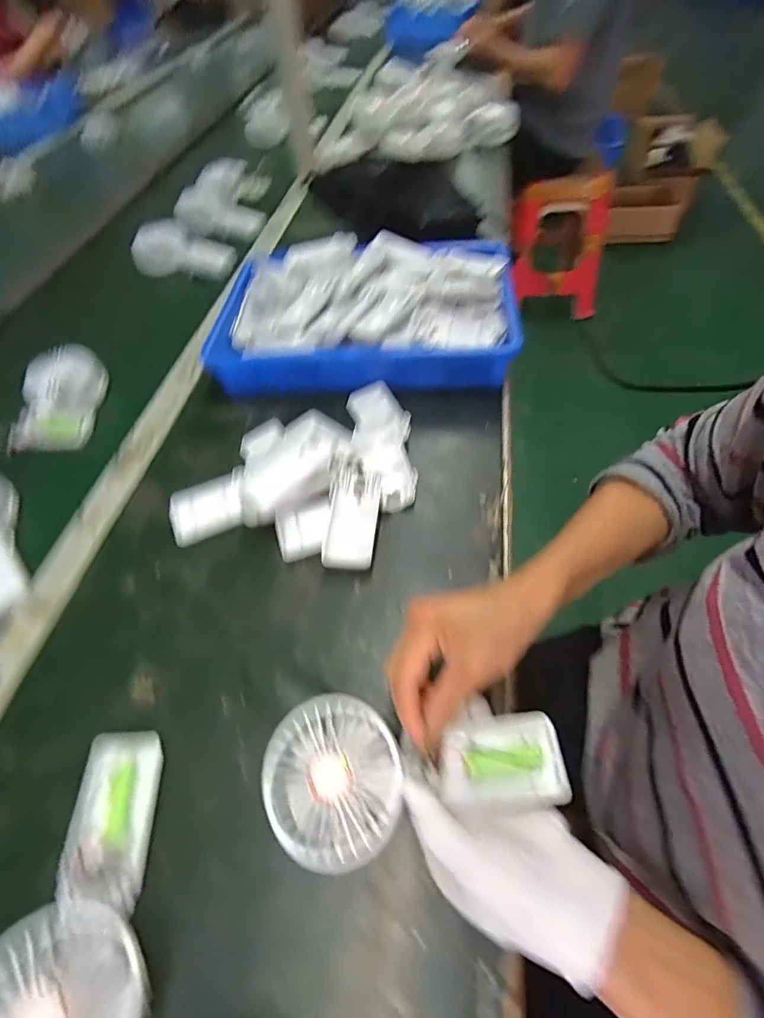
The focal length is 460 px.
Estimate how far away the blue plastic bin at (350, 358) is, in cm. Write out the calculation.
Edge pixels: (202, 350), (522, 321)
Physical size ~ 40.6 cm
Size in pixels = sqrt((522 - 202)**2 + (350 - 321)**2) = 321 px
Depth = focal length * physical size / size in pixels = 460 * 40.6 / 321 = 58.2 cm
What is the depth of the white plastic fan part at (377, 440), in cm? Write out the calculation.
Edge pixels: (374, 383), (395, 513)
Physical size ~ 14.3 cm
Size in pixels = sqrt((395 - 374)**2 + (513 - 383)**2) = 132 px
Depth = focal length * physical size / size in pixels = 460 * 14.3 / 132 = 49.8 cm
